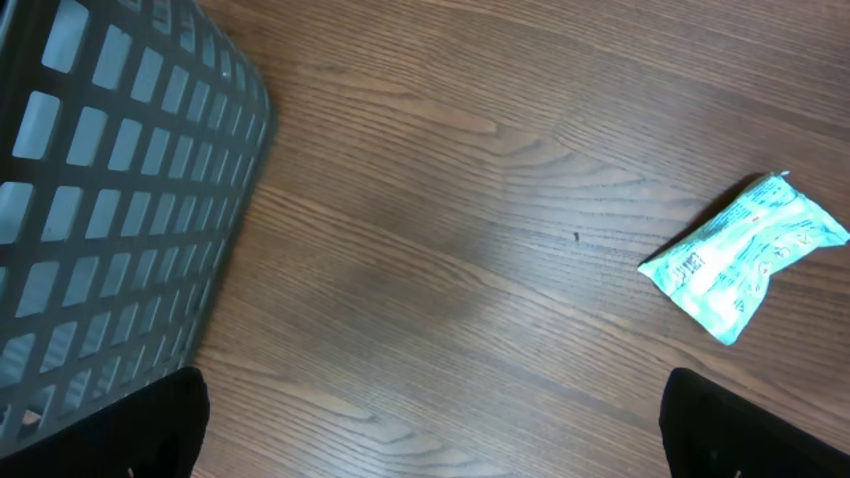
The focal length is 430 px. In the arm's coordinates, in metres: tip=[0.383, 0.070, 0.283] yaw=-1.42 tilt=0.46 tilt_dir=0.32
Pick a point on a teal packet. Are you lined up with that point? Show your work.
Teal packet: at (712, 271)
Where the gripper would land: (453, 276)
Offset right in the image ≈ 0.205 m
Offset up in the image ≈ 0.011 m
Image right, in the arm's axes = (cos(yaw), sin(yaw)) = (cos(-1.42), sin(-1.42)) = (0.150, -0.989)
Image up, in the arm's axes = (-sin(yaw), cos(yaw)) = (0.989, 0.150)
Move = offset right * image right + offset up * image up = 0.205 * (0.150, -0.989) + 0.011 * (0.989, 0.150) = (0.042, -0.201) m
New position = tip + move = (0.383, 0.070) + (0.042, -0.201) = (0.425, -0.131) m
Distance to move = sqrt(0.042^2 + (-0.201)^2) = 0.205 m
Lined up (within 0.02 m)? 0.205 >= 0.02, so no
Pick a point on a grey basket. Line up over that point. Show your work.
Grey basket: at (137, 112)
Where the gripper would land: (453, 276)
Offset right in the image ≈ -0.158 m
Offset up in the image ≈ 0.097 m
Image right, in the arm's axes = (cos(yaw), sin(yaw)) = (cos(-1.42), sin(-1.42)) = (0.150, -0.989)
Image up, in the arm's axes = (-sin(yaw), cos(yaw)) = (0.989, 0.150)
Move = offset right * image right + offset up * image up = -0.158 * (0.150, -0.989) + 0.097 * (0.989, 0.150) = (0.072, 0.171) m
New position = tip + move = (0.383, 0.070) + (0.072, 0.171) = (0.455, 0.241) m
Distance to move = sqrt(0.072^2 + 0.171^2) = 0.186 m
Lined up already (within 0.02 m)? 0.186 >= 0.02, so no
